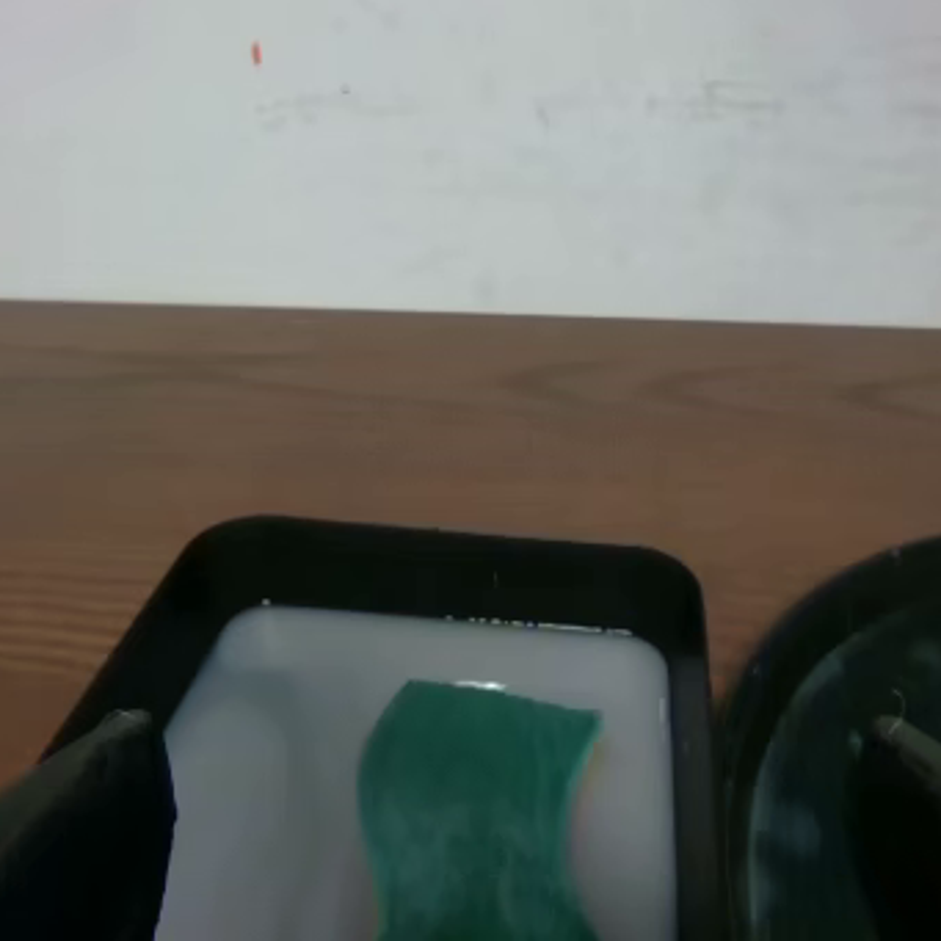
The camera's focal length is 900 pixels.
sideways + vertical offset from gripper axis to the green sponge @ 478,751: 0.9 centimetres to the left, 11.9 centimetres down
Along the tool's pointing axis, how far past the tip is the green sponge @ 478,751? Approximately 12.0 centimetres
